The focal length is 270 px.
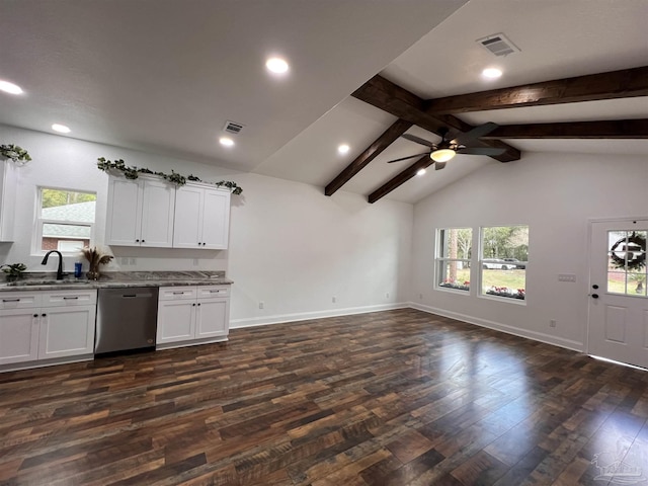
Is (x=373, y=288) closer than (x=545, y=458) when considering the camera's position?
No

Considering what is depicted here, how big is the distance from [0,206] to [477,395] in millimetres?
5633

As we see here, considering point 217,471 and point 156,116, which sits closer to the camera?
point 217,471

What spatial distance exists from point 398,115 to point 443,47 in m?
1.22

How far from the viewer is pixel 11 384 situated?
8.95ft

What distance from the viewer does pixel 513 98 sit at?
2992mm

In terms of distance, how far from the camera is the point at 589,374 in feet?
11.6

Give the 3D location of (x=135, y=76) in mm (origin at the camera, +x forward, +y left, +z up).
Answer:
(2232, 1535, 1354)

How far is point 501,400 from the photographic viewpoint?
2.79 meters

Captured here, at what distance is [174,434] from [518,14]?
4.03 meters

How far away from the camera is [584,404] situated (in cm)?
279

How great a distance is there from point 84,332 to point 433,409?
3.99 m

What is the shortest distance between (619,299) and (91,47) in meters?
6.70

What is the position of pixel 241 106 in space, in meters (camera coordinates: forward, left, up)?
(2.67, 0.80, 1.33)

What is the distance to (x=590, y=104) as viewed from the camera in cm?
306

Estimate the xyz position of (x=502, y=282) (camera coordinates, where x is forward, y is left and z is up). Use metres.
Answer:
(5.57, -3.63, -0.81)

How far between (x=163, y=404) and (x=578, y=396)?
166 inches

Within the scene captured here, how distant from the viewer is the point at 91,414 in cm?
231

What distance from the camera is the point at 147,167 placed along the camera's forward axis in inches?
162

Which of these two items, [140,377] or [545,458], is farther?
[140,377]

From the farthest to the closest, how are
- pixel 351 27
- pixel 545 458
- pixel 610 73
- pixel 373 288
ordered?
pixel 373 288 → pixel 610 73 → pixel 545 458 → pixel 351 27

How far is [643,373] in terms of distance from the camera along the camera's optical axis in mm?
3646

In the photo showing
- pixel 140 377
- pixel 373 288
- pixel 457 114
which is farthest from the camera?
pixel 373 288
